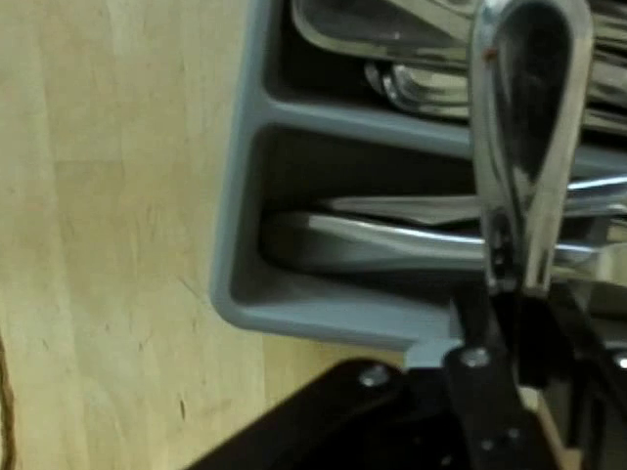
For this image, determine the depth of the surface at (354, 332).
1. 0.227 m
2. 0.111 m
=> 1. 0.227 m
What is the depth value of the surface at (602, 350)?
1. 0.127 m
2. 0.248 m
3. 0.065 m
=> 1. 0.127 m
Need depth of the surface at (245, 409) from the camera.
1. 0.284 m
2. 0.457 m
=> 1. 0.284 m
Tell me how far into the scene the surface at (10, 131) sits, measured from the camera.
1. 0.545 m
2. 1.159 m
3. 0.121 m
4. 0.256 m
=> 4. 0.256 m
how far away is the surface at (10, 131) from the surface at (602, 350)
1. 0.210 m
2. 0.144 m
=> 1. 0.210 m
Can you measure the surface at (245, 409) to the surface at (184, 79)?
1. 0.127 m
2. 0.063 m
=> 1. 0.127 m
